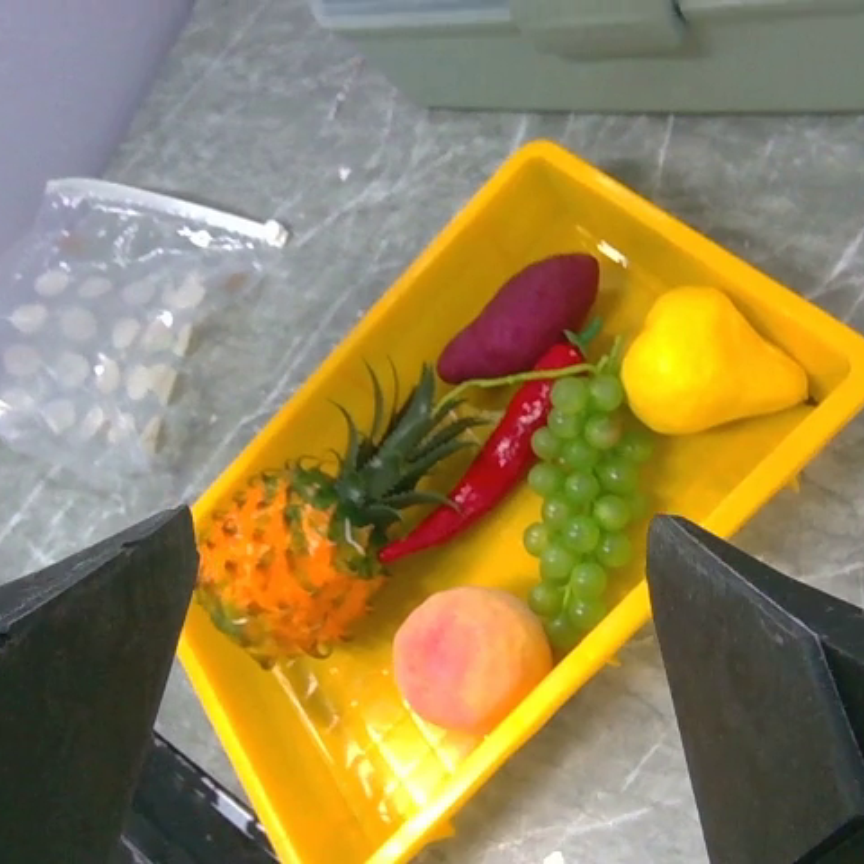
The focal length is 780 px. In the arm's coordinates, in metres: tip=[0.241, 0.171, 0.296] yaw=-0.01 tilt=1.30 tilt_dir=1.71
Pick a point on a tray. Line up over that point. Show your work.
Tray: pixel (360, 778)
Where the gripper would land: (717, 666)
Error right in the picture ≈ -0.205 m
Error up in the picture ≈ -0.053 m
Picture right, in the arm's axes = (cos(yaw), sin(yaw)) = (cos(-0.01), sin(-0.01)) = (1.000, -0.010)
Picture up, in the arm's axes = (-sin(yaw), cos(yaw)) = (0.010, 1.000)
Move = error right · picture right + error up · picture up = -0.205 · (1.000, -0.010) + (-0.053) · (0.010, 1.000) = (-0.206, -0.051) m
Target = tip + move = (0.241, 0.171) + (-0.206, -0.051) = (0.035, 0.120) m
Distance to move = √((-0.206)² + (-0.051)²) = 0.212 m
Lined up before moving (within 0.02 m)? 0.212 ≥ 0.02, so no
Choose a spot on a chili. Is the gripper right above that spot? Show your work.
Chili: pixel (497, 468)
Where the gripper would land: (717, 666)
Error right in the picture ≈ -0.104 m
Error up in the picture ≈ 0.111 m
Picture right, in the arm's axes = (cos(yaw), sin(yaw)) = (cos(-0.01), sin(-0.01)) = (1.000, -0.010)
Picture up, in the arm's axes = (-sin(yaw), cos(yaw)) = (0.010, 1.000)
Move = error right · picture right + error up · picture up = -0.104 · (1.000, -0.010) + 0.111 · (0.010, 1.000) = (-0.103, 0.112) m
Target = tip + move = (0.241, 0.171) + (-0.103, 0.112) = (0.138, 0.283) m
Distance to move = √((-0.103)² + 0.112²) = 0.152 m
Lined up (within 0.02 m)? 0.152 ≥ 0.02, so no
